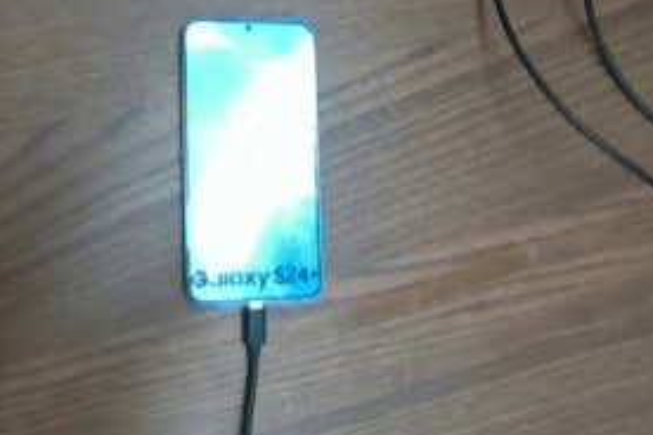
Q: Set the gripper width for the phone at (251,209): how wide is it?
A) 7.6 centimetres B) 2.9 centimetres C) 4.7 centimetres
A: A)
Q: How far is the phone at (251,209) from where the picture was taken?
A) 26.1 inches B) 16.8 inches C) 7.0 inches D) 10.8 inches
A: B)
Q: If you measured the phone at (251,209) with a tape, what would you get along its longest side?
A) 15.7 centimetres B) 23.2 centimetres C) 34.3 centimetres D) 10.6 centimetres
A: A)
